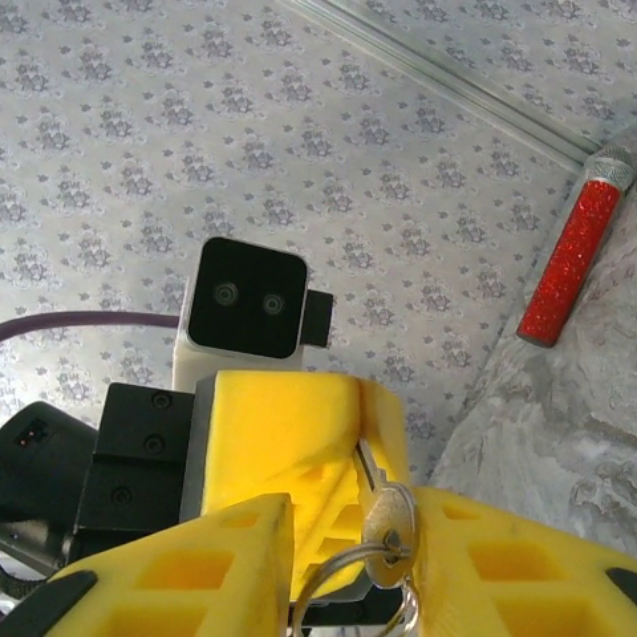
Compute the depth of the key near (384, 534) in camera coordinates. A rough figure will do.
Somewhere near 9 centimetres.
